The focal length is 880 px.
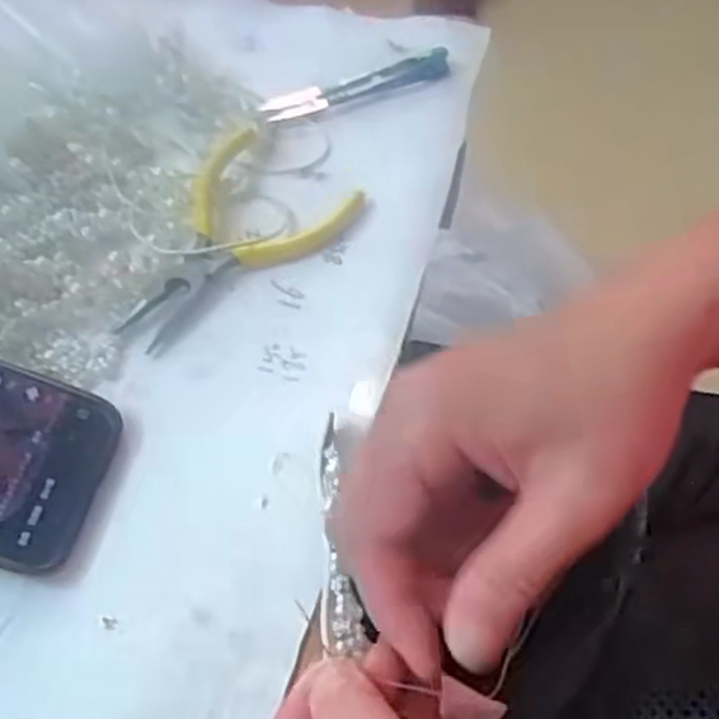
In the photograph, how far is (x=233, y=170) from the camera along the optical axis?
0.44 meters

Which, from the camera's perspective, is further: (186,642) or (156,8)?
(156,8)

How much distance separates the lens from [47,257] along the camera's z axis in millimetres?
405

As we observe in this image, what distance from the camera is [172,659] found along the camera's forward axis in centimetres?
30.7

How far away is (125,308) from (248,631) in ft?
0.53

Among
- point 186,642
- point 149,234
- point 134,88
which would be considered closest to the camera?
point 186,642

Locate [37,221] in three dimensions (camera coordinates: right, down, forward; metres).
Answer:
(-0.149, -0.063, 0.416)

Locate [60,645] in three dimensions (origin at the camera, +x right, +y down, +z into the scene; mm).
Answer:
(-106, 102, 312)

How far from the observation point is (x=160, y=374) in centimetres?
37.7

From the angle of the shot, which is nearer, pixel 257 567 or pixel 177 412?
pixel 257 567

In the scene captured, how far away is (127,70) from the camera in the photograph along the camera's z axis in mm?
480

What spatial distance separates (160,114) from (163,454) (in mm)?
201

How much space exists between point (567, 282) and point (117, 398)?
60.6cm

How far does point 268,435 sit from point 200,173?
0.508 feet

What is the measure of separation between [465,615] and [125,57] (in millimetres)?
370

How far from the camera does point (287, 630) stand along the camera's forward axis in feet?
1.01

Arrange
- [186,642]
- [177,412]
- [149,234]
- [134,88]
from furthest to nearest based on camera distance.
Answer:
[134,88], [149,234], [177,412], [186,642]

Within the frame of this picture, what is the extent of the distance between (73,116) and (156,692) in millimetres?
291

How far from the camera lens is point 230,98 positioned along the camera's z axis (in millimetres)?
475

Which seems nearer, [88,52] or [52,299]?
[52,299]

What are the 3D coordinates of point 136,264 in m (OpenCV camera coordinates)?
(-0.101, -0.043, 0.406)

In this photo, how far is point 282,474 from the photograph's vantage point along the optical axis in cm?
34.4

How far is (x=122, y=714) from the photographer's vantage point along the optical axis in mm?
297
